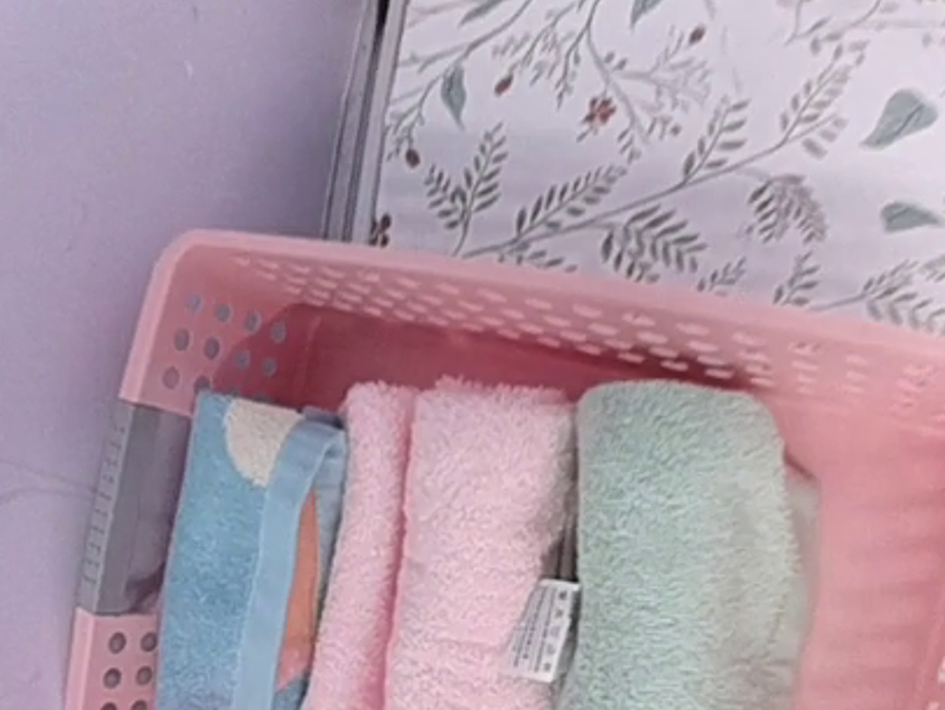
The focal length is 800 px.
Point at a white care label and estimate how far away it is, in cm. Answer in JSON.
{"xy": [544, 629], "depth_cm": 22.3}
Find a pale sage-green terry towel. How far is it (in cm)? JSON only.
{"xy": [675, 694], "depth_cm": 20.0}
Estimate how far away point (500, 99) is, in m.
0.324
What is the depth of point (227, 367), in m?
0.292
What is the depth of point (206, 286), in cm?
27.5
